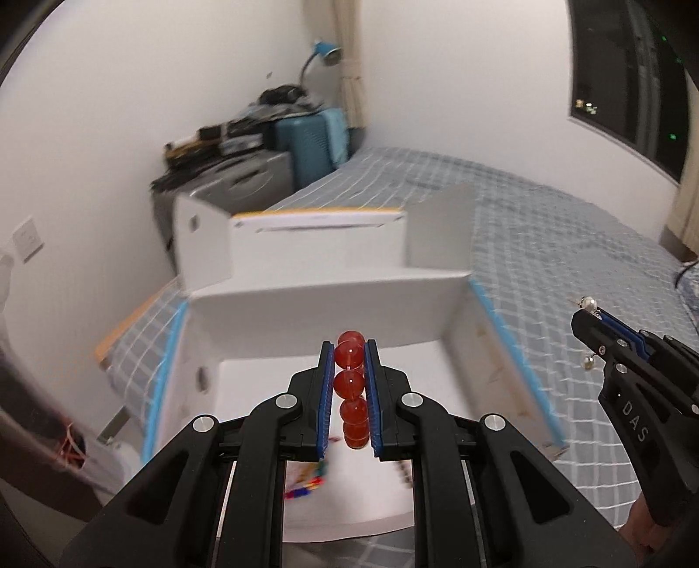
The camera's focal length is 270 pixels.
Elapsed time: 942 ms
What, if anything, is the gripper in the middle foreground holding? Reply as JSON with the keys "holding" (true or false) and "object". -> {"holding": true, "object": "string of round red beads"}
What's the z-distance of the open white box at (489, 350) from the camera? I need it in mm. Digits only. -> 260
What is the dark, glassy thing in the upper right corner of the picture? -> It is a window with darkness outside.
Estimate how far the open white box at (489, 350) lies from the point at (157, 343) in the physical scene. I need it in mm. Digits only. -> 459
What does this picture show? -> A black gripper holds a string of red beads over an open white box on a bed with a grey checked cover, while a second gripper comes in from the right.
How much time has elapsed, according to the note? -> 942 ms
